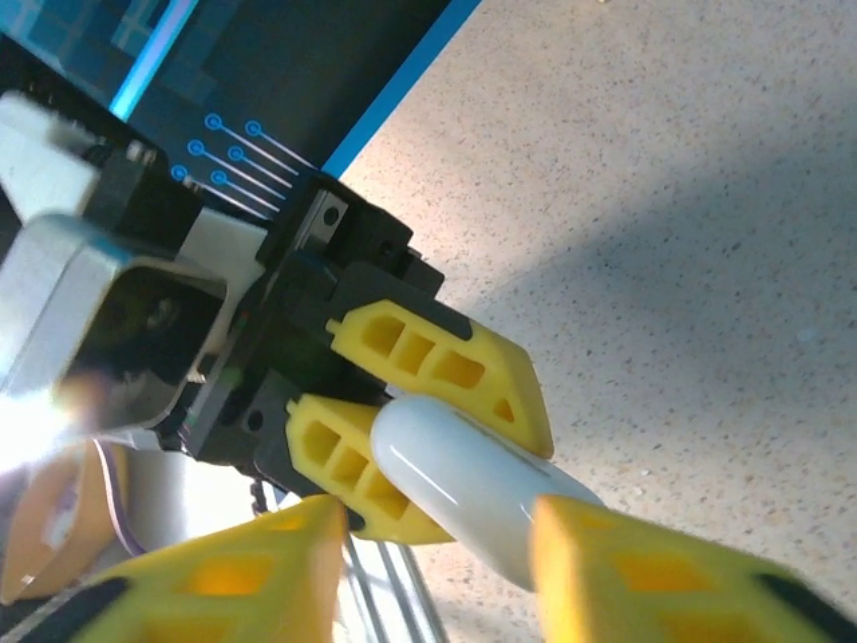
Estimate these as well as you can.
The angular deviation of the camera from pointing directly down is 45°.
